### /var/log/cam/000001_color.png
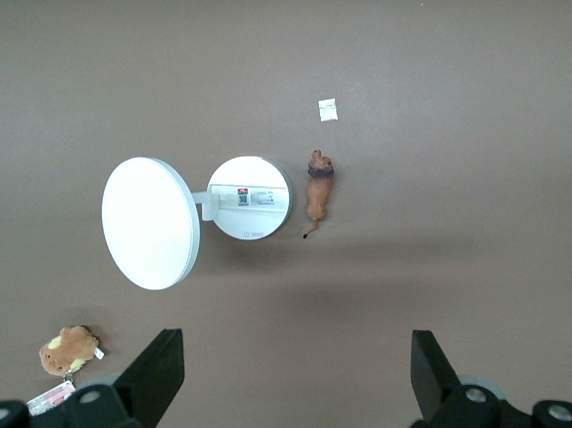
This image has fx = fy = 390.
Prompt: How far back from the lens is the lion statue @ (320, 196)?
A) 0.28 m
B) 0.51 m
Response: B

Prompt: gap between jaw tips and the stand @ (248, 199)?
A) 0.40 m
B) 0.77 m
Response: A

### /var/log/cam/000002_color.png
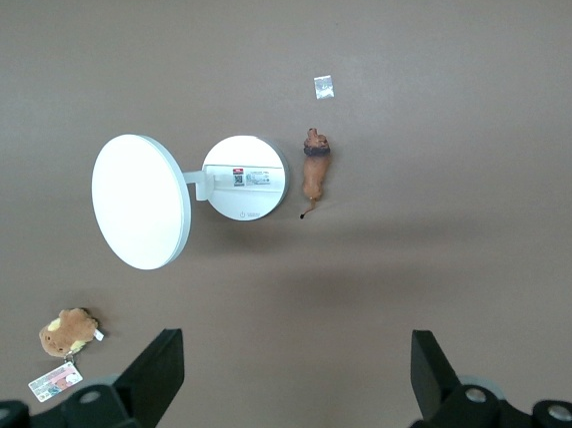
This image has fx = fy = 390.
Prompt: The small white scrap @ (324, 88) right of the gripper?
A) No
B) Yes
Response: B

